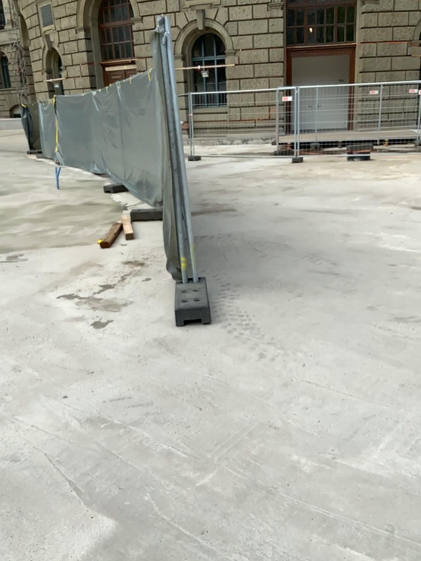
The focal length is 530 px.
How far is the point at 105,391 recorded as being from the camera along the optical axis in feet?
9.40

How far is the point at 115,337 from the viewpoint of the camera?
11.6ft

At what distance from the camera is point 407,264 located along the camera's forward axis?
482 cm

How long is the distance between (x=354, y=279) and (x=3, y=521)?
10.9 ft

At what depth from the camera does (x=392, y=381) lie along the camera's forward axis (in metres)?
2.85

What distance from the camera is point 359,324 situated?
3.60 metres

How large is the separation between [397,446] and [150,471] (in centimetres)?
108

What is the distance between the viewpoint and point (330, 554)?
5.81 feet

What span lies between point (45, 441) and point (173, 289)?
1855 millimetres

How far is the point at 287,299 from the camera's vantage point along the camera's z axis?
13.4 feet

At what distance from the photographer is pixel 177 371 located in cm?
306

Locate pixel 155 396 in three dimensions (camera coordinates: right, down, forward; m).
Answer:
(-0.29, 0.61, 2.80)

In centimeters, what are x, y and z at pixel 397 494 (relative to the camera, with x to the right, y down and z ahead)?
(72, 83, 203)

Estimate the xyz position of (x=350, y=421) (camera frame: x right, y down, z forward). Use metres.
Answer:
(0.66, 0.67, 2.51)

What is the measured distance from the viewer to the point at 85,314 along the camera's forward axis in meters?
3.95

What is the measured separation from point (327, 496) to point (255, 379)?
3.20 feet

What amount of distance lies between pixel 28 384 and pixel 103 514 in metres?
1.19

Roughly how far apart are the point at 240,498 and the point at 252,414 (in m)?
0.61
